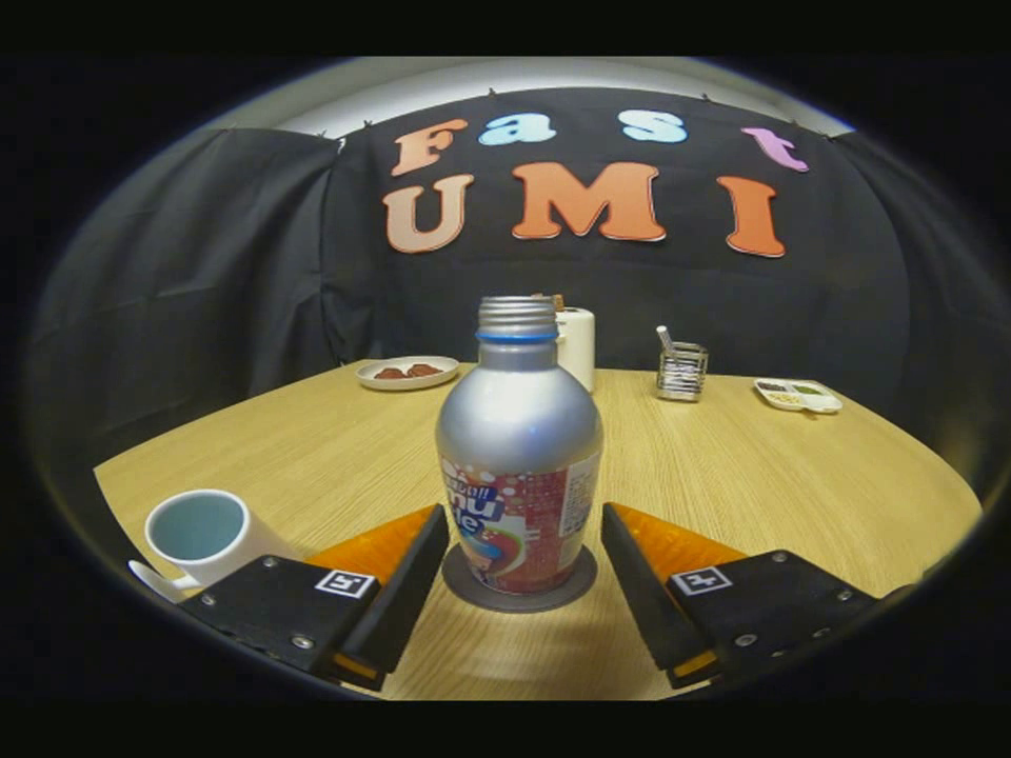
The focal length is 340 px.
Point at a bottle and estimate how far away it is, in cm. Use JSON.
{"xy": [518, 453], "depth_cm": 11.2}
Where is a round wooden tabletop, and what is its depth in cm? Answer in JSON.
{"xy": [728, 475], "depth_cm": 27.7}
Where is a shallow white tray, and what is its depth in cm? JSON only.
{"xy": [797, 395], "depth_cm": 43.8}
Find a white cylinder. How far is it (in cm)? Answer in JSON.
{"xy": [577, 347], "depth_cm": 53.9}
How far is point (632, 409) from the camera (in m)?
0.48
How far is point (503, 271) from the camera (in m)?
0.80
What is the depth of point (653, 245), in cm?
66.6
